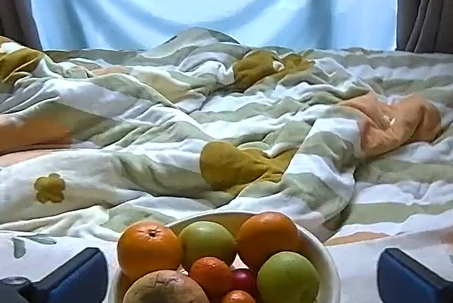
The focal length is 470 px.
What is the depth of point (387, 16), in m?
1.53
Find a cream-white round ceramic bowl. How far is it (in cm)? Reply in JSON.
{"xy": [323, 278], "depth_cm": 39.3}
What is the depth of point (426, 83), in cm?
111.4
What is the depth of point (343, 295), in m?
0.40
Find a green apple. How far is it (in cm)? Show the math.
Pixel: (208, 242)
Edges: (181, 244), (235, 241)
Size in pixels = √((235 − 181)² + (244 − 241)²) = 54 px
True size ≈ 4.8 cm
Distance = focal length × true size ÷ size in pixels = 470 × 4.8 ÷ 54 = 41.8 cm
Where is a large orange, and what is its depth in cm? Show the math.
Pixel: (149, 251)
Edges: (118, 256), (179, 240)
Size in pixels = √((179 − 118)² + (256 − 240)²) = 63 px
True size ≈ 5.5 cm
Distance = focal length × true size ÷ size in pixels = 470 × 5.5 ÷ 63 = 41.0 cm
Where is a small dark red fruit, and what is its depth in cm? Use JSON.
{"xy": [242, 278], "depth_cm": 39.1}
